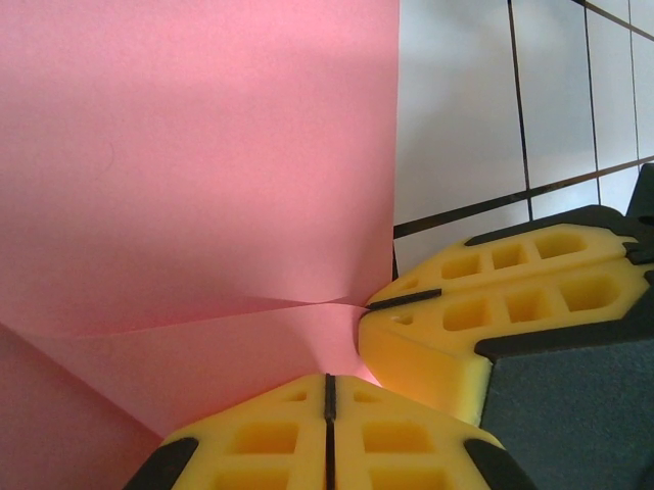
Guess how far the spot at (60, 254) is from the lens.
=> 68 mm
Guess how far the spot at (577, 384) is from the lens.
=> 73 mm
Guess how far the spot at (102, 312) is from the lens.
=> 72 mm
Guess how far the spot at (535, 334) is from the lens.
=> 77 mm
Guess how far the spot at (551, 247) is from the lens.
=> 106 mm
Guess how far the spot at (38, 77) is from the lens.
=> 66 mm
